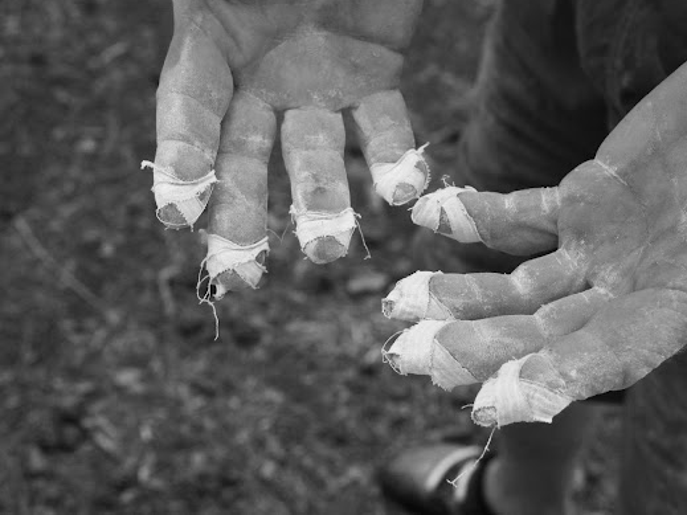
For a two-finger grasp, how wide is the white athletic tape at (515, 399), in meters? 0.018 m
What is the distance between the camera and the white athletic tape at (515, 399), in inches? That's 17.4 in.
